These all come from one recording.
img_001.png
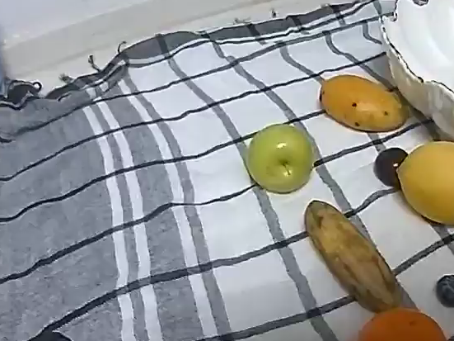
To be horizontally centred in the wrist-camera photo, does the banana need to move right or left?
left
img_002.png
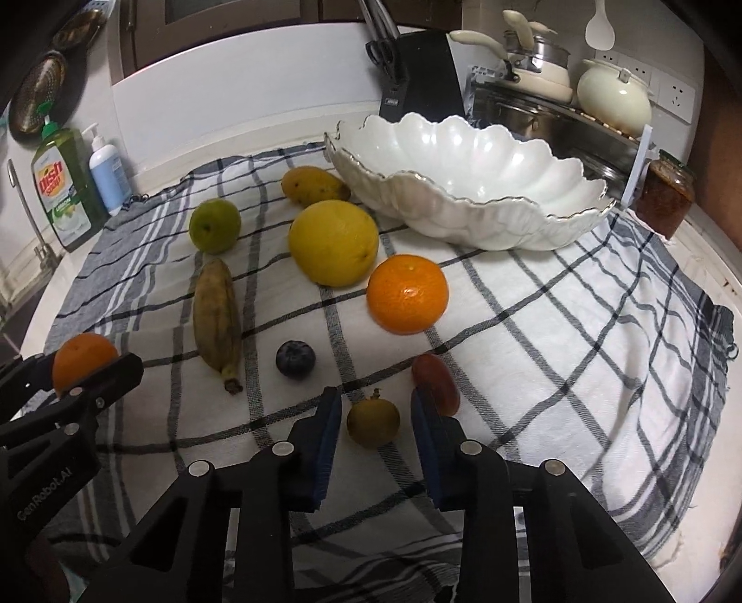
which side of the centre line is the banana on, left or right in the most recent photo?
left
